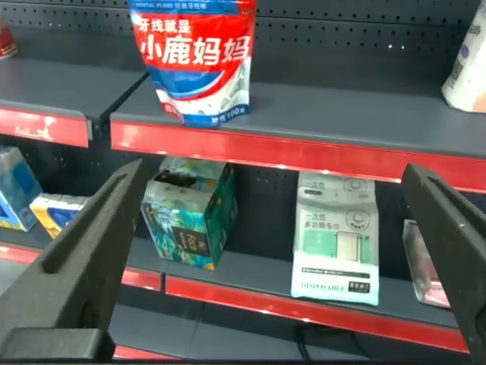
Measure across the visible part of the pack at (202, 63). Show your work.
True span ≈ 13.6 cm
Edge pixels: (145, 63), (250, 63)
Span in pixels = 250 - 145 = 105 px
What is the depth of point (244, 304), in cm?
74.7
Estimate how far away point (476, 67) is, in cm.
42.1
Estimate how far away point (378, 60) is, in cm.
59.4
